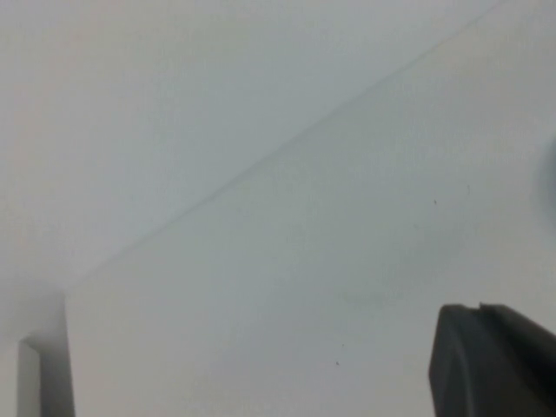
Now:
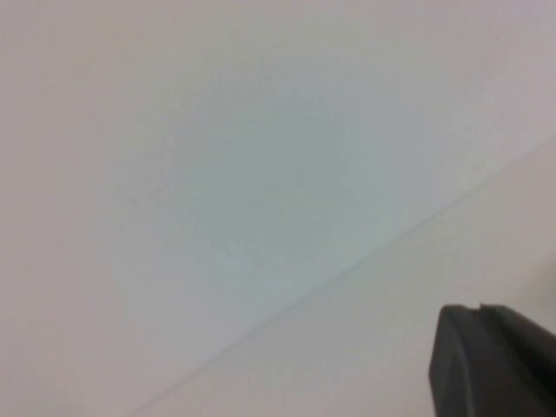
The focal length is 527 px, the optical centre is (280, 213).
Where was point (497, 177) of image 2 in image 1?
[497, 57]
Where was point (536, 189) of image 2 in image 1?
[536, 74]
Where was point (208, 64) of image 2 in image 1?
out of view
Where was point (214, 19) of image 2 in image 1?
out of view
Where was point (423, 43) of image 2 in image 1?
out of view
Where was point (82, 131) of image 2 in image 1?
out of view
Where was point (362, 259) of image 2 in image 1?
[350, 140]
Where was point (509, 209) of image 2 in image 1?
[506, 94]
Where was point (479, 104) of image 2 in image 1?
out of view
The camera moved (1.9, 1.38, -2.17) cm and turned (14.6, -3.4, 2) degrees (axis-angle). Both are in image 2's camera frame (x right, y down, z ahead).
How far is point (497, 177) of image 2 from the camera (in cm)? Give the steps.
Match in image 1: (497, 57)
Lens distortion: small
Corrected for the turn = (497, 57) rotated by (-14.6, 3.4, -2) degrees = (521, 186)
Parallax in x = 521 - 497 = 24 px
Pixels from centre = 521 - 280 = 241 px
Depth = (focal length * move right - pixels from centre * move ahead) / parallax = (527 * 1.9 - 241 * (-2.17)) / 24 = (1001.3 - (-522.97)) / 24 = 1524.27 / 24 = 63.5 cm
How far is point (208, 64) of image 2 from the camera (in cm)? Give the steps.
Match in image 1: out of view, so can't triangulate
Depth ~ 45.7 cm
